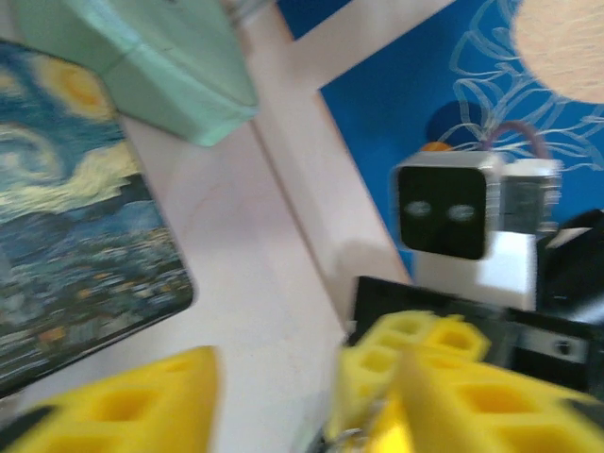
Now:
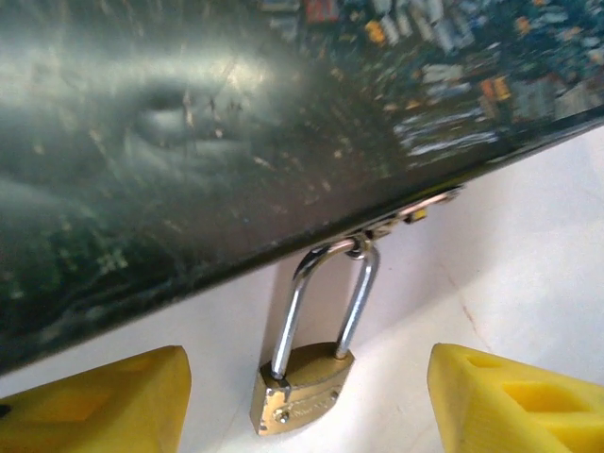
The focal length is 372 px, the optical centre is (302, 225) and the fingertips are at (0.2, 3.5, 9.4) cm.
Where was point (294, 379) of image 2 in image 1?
out of view
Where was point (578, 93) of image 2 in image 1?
[122, 319]
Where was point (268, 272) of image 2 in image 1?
out of view
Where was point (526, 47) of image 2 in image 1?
[84, 304]
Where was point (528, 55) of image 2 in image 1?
[84, 308]
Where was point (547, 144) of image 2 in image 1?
[89, 353]
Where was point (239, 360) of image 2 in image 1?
out of view
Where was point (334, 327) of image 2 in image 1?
out of view
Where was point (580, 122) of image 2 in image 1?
[120, 334]
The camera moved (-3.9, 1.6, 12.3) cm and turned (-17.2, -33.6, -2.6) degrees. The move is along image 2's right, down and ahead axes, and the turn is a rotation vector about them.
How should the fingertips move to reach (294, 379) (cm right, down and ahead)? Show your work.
Same point in image 1: out of view, so can't triangulate
Estimated depth: about 10.5 cm
Right of the camera = (x - centre x) * depth / focal length = (294 - 302) * 10.5 / 372 = -0.2 cm
Down from the camera = (y - centre y) * depth / focal length = (379 - 225) * 10.5 / 372 = 4.3 cm
Offset = (right, down, depth) - fingertips = (-0.2, 4.3, 10.5) - (0.2, 3.5, 9.4) = (-0.4, 0.8, 1.1) cm
Between the fingers? maybe
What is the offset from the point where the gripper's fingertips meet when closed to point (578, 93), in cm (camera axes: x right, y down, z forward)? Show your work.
Same point in image 1: (122, 319)
Lens distortion: small
Without the rotation = (122, 319) rotated by (17.2, 33.6, 2.6) degrees = (355, 197)
Parallax in x = 355 - 578 = -223 px
Pixels from centre = 355 - 302 = 53 px
Depth = (focal length * move right - pixels from centre * move ahead) / parallax = (372 * (-3.9) - 53 * 12.3) / (-223) = (-1450.8 - 651.9) / (-223) = -2102.7 / (-223) = 9.4 cm
Right of the camera = (x - centre x) * depth / focal length = (578 - 302) * 9.4 / 372 = 7.0 cm
Down from the camera = (y - centre y) * depth / focal length = (93 - 225) * 9.4 / 372 = -3.3 cm
Offset = (right, down, depth) - fingertips = (7.0, -3.3, 9.4) - (0.2, 3.5, 9.4) = (6.8, -6.8, 0.0) cm
Between the fingers? no
